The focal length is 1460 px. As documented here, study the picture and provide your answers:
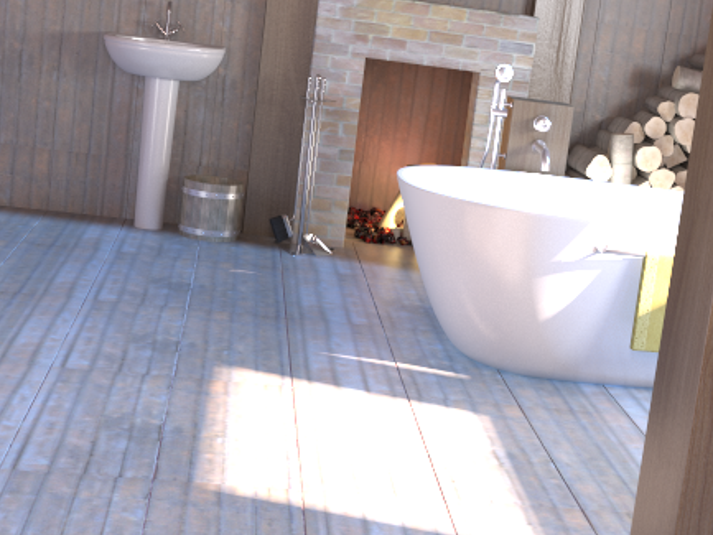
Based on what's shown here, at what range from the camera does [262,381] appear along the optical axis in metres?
4.98

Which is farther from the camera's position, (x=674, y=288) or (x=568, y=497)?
(x=568, y=497)

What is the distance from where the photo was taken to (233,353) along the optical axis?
17.4ft

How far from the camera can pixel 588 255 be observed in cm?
511

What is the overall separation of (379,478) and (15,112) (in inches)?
161

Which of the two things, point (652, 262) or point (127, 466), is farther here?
point (652, 262)

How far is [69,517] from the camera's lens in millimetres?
3621

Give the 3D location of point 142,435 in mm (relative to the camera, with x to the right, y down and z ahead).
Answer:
(-608, 482, 4285)

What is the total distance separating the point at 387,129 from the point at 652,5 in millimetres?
1927

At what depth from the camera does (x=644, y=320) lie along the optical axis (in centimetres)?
512

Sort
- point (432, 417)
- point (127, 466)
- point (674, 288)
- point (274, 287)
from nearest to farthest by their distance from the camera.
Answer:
point (674, 288), point (127, 466), point (432, 417), point (274, 287)

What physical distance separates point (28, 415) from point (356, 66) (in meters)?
3.51

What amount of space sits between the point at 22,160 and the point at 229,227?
113 centimetres

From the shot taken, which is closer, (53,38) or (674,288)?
(674,288)

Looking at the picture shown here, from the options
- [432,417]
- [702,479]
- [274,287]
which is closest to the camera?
[702,479]

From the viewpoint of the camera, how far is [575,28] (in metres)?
7.57

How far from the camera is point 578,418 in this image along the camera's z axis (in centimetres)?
494

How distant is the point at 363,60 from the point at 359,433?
3289 mm

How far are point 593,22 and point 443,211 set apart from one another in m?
2.83

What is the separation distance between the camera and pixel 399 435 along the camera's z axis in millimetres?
4538

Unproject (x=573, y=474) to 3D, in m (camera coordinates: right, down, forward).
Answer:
(0.65, 0.62, 4.33)

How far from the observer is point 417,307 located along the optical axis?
21.0 ft

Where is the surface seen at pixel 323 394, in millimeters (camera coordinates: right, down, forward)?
(-106, 422, 4899)
